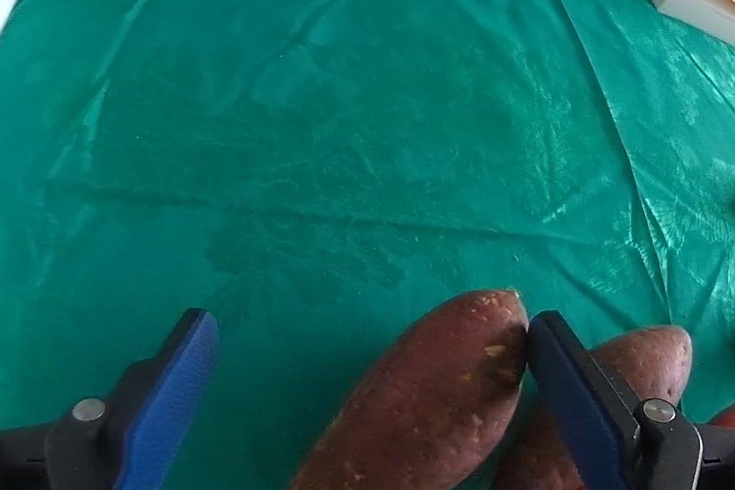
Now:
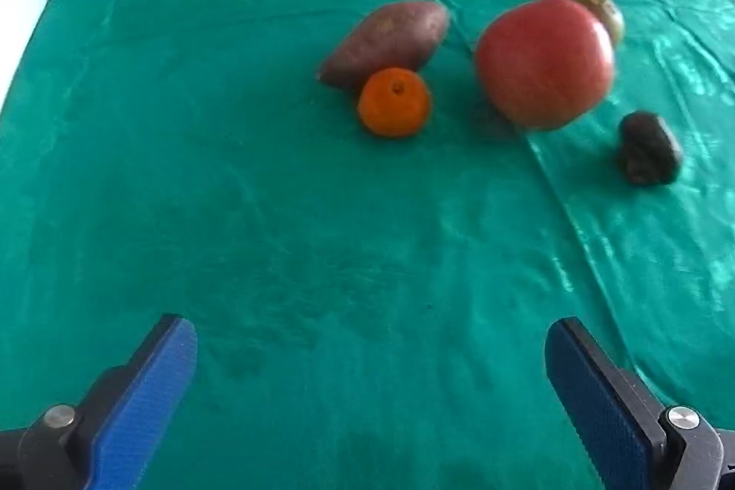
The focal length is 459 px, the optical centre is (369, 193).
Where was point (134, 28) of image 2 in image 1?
[140, 160]
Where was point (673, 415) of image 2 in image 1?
on the gripper
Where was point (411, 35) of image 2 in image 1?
hidden
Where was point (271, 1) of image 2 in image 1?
[406, 168]
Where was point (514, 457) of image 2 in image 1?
out of view
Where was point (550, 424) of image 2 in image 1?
out of view
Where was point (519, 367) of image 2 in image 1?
out of view
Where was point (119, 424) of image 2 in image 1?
on the gripper
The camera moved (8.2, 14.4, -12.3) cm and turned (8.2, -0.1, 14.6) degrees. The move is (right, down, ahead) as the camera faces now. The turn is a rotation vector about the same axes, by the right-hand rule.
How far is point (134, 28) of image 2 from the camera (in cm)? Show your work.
Match in image 1: (140, 160)
Lens distortion: too large to triangulate
Depth by eye ≈ 27.3 cm
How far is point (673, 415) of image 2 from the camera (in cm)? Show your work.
Match in image 1: it moves with the camera, so can't triangulate
Depth by eye ≈ 6.7 cm
